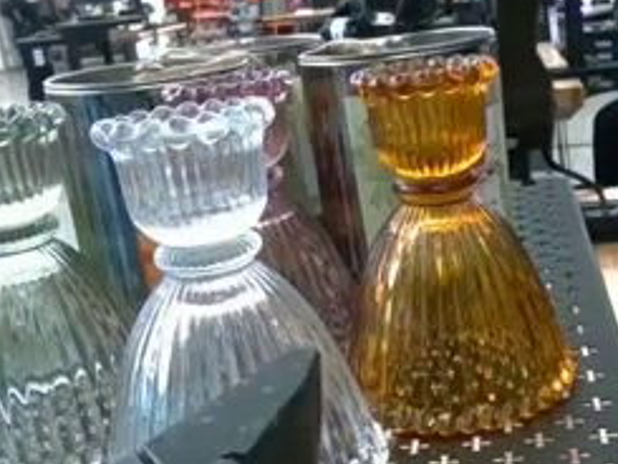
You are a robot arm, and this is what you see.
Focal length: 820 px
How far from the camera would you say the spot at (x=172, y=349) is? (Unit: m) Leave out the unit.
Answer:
0.178
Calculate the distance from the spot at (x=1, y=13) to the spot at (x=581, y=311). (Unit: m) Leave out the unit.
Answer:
4.017
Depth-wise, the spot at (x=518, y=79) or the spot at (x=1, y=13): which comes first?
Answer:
spot at (x=518, y=79)
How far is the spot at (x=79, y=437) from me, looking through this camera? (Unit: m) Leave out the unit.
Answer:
0.219
